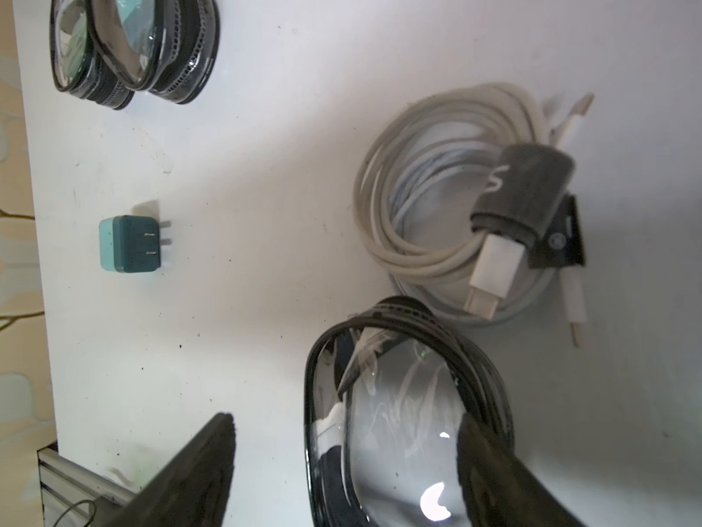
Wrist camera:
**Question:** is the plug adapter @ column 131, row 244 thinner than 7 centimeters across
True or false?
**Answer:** true

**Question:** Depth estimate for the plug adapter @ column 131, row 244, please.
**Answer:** 8.7 inches

